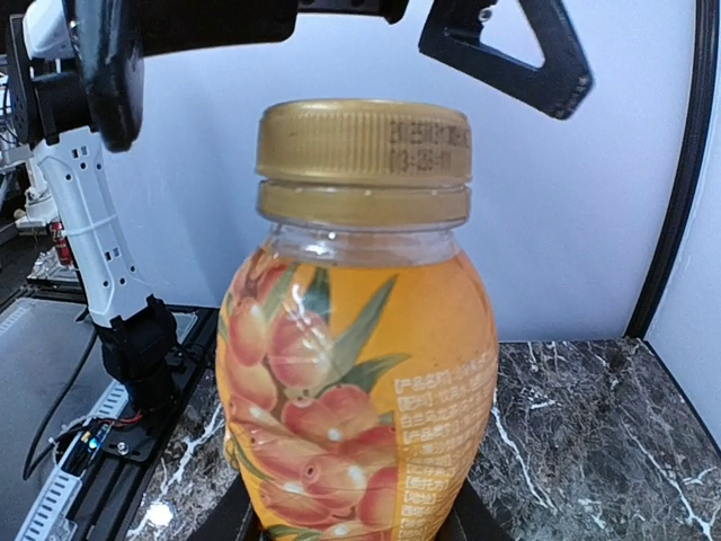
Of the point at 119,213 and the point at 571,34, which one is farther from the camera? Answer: the point at 119,213
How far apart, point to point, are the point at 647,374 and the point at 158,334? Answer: 67.2 cm
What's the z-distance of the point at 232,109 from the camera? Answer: 46.8 cm
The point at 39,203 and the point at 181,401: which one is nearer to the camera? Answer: the point at 181,401
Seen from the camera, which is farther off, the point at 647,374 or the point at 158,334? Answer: the point at 647,374
